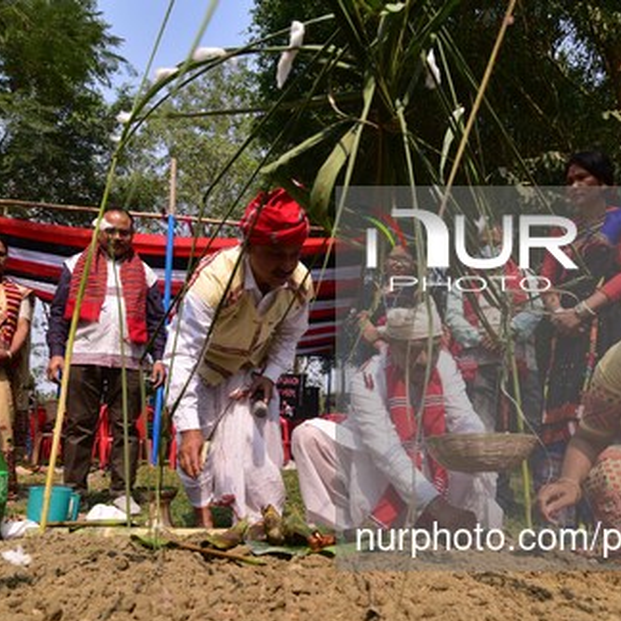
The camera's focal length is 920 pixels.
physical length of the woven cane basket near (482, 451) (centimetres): 27
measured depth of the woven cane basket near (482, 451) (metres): 2.32
